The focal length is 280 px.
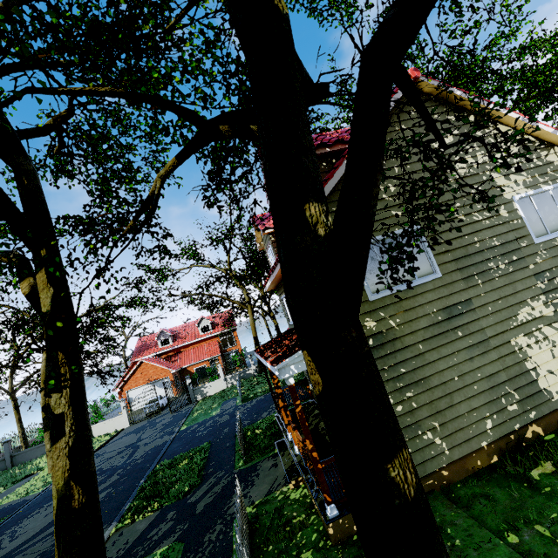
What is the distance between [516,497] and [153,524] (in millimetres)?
9306

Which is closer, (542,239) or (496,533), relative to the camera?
(496,533)

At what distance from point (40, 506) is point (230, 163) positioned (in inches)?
729

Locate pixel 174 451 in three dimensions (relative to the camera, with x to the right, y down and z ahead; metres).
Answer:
(-5.44, 9.00, 14.58)

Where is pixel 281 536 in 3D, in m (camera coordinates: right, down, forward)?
(0.05, 5.53, 5.99)

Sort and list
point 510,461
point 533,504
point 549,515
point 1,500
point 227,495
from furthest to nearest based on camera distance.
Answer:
1. point 1,500
2. point 227,495
3. point 510,461
4. point 533,504
5. point 549,515

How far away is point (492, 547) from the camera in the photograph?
4262 mm

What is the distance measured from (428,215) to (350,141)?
124 inches

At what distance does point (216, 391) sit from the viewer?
93.0ft

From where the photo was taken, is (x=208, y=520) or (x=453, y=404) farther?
(x=208, y=520)

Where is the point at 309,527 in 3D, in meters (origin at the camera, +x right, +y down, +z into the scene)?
(0.66, 5.31, 5.98)

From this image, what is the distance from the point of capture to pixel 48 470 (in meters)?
18.3

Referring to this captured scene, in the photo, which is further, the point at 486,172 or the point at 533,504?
the point at 486,172

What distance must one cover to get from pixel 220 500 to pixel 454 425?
6.91 metres

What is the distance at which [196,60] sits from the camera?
7066 millimetres

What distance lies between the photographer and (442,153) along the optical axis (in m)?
4.30

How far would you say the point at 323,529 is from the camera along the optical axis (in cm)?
577

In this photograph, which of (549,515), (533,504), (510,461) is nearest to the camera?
(549,515)

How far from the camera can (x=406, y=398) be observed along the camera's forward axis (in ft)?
19.8

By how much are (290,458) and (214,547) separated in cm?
306

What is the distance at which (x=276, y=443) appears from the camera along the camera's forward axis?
1029 centimetres

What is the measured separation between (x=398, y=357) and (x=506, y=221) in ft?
16.0

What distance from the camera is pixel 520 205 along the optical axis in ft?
25.1
